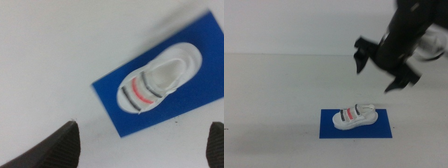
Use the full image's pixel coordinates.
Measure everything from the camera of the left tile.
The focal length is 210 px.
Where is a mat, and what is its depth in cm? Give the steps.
Position in the image: (214, 60)
Endpoints: (151, 48), (186, 111)
Apparent size = √((186 − 151)² + (111 − 48)²) = 72 px
True size ≈ 9.5 cm
Distance from the camera = focal length × true size / apparent size = 210 × 9.5 / 72 = 27.7 cm
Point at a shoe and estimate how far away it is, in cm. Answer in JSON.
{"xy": [161, 76], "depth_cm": 24.7}
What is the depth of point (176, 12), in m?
0.255
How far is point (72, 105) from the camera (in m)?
0.337
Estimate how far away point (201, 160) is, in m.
0.291
